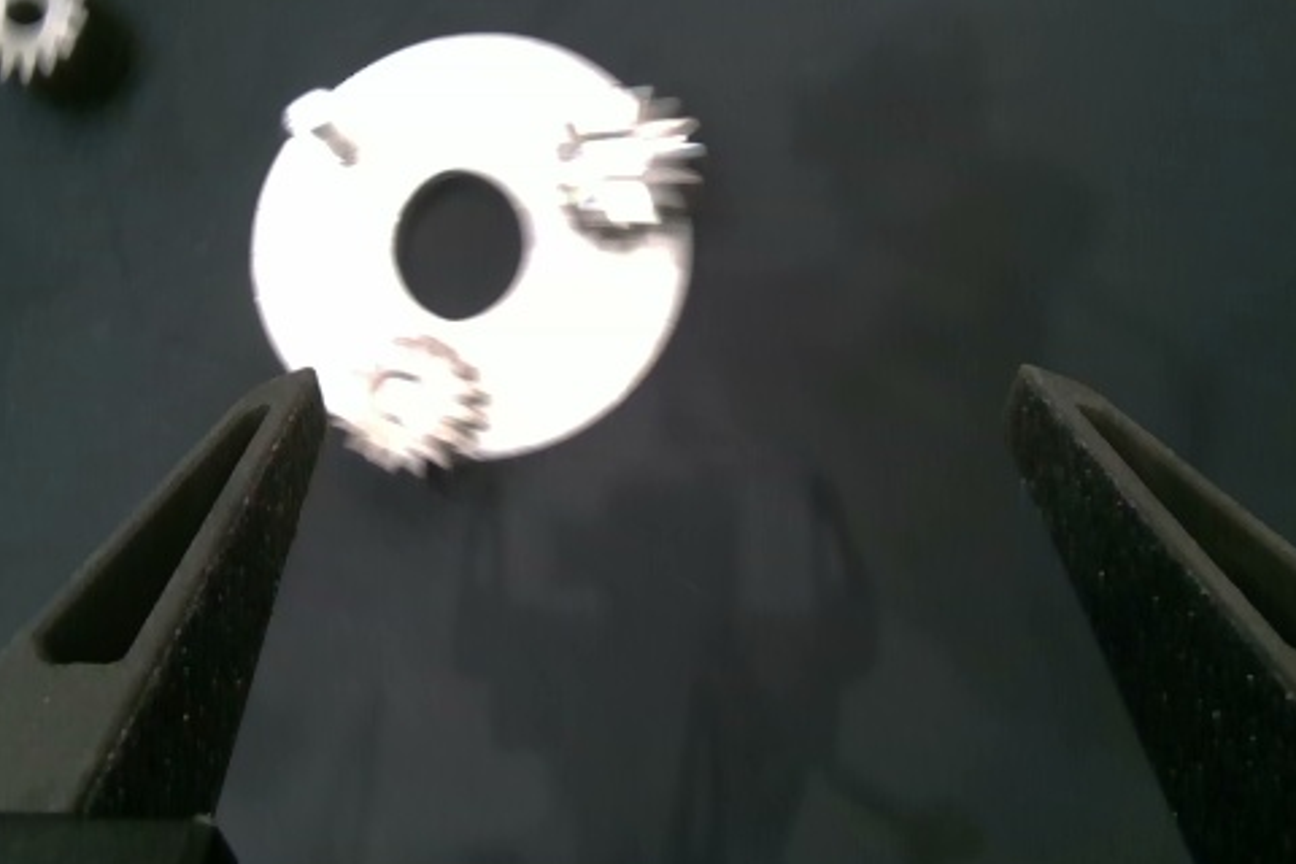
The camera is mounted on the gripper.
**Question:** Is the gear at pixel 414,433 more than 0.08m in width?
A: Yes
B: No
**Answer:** B

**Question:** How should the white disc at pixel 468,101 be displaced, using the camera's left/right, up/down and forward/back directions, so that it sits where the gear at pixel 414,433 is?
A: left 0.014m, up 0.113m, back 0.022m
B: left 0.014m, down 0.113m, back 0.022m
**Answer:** B

